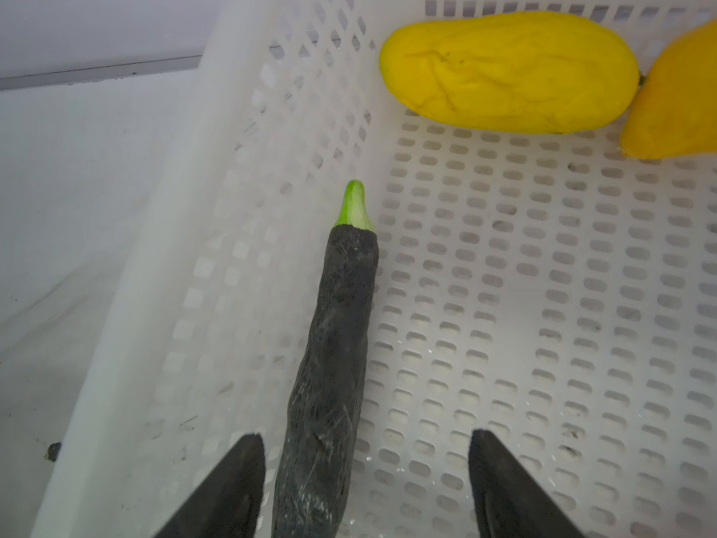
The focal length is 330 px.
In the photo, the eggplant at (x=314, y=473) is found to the left of the gripper.
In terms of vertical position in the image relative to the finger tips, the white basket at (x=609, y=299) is further up.
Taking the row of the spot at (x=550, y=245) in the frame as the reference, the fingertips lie below it.
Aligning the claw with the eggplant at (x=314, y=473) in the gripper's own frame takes 0.019 metres left and 0.054 metres down.
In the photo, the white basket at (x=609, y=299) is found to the right of the gripper.
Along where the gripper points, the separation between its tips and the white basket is 0.075 metres.
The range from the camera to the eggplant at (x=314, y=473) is 0.143 metres.
